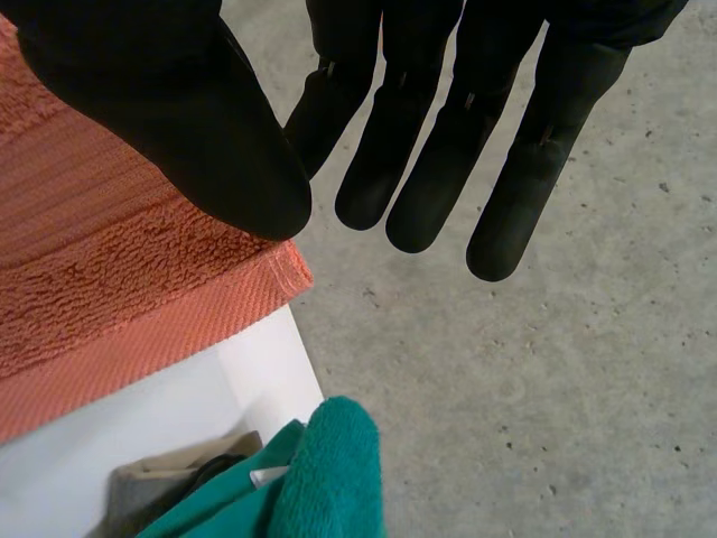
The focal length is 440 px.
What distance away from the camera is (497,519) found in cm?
54.0

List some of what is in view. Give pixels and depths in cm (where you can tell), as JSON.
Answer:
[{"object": "towel", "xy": [101, 279]}, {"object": "teal cloth", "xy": [325, 470], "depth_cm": 22.2}]

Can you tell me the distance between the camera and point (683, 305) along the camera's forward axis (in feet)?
1.51

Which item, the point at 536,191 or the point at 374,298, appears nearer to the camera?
the point at 536,191

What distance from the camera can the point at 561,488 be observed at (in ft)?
1.69

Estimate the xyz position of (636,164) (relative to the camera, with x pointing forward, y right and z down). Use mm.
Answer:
(455, 294, -105)

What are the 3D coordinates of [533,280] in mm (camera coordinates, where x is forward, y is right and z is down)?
(497, 202, 17)

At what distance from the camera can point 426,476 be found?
0.56 meters

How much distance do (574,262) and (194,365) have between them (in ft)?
1.32

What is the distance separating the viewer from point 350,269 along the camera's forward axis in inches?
21.64

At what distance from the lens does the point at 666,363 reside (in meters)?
0.47

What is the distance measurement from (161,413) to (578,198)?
44.9 cm

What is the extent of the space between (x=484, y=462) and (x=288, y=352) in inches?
10.80

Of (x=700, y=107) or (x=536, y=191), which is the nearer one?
(x=536, y=191)

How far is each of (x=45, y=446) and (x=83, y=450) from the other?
0.02 meters

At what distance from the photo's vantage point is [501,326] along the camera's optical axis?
0.51 m

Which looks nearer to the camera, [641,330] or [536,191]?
[536,191]

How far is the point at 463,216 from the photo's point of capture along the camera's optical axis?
1.663 ft
